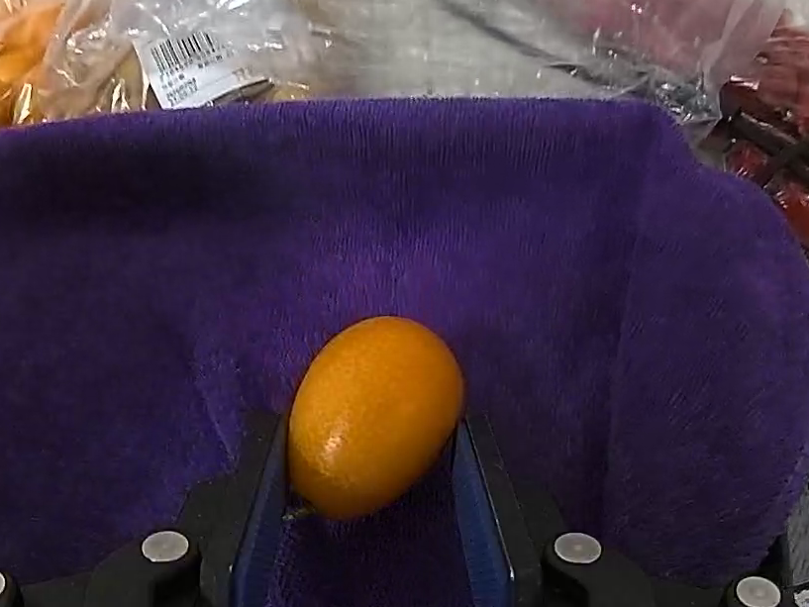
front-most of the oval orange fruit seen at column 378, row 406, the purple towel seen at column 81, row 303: The oval orange fruit.
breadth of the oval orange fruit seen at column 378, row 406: 1.2 inches.
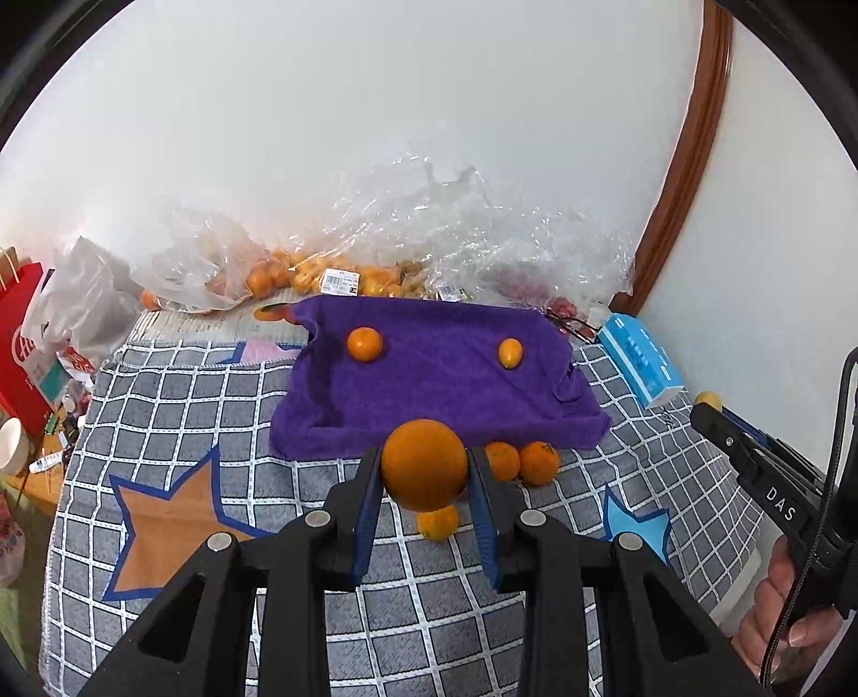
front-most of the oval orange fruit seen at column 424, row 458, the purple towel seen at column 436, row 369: The oval orange fruit.
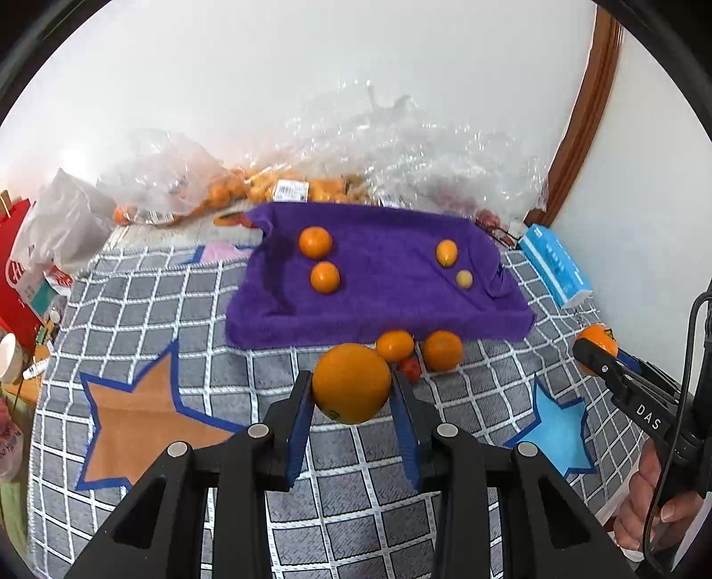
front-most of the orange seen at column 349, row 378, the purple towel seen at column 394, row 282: The orange.
